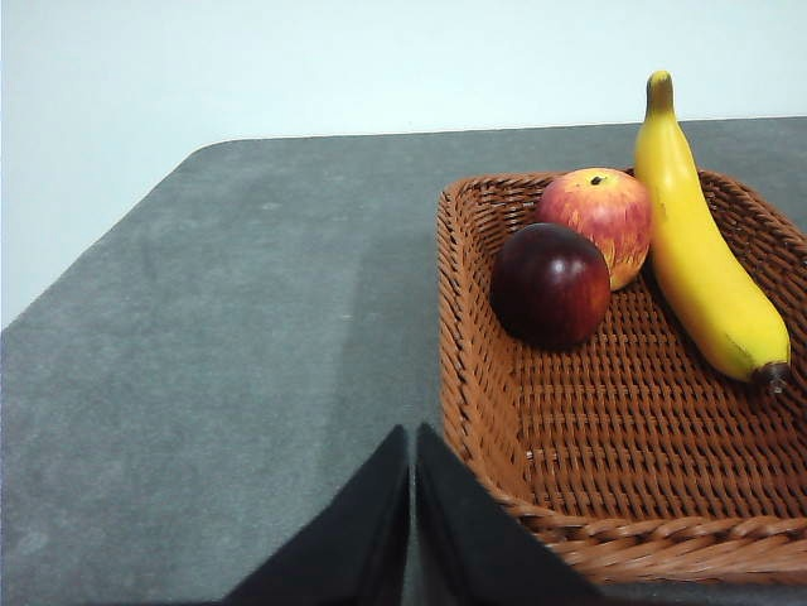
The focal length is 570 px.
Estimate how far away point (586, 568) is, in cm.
16.7
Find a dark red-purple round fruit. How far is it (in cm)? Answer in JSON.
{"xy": [550, 284], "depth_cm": 28.9}
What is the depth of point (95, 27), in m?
0.645
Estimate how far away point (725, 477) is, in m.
0.244
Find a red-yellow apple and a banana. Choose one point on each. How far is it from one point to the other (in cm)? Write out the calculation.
Red-yellow apple: pixel (598, 213), depth ≈ 32.5 cm
Banana: pixel (701, 251), depth ≈ 32.0 cm
Offset in the image plane ≈ 6.0 cm
Depth offset = 32.5 − 32.0 = 0.5 cm
Total distance = √(offset in the image plane² + depth offset²) = √(6.0² + 0.5²) = 6.0 cm
